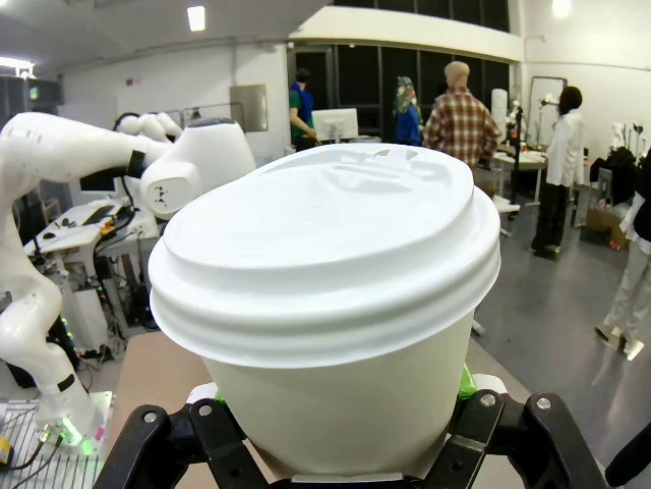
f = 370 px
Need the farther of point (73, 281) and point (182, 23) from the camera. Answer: Point (182, 23)
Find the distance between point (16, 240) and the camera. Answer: Approximately 0.60 metres
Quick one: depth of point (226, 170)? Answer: Approximately 0.48 metres
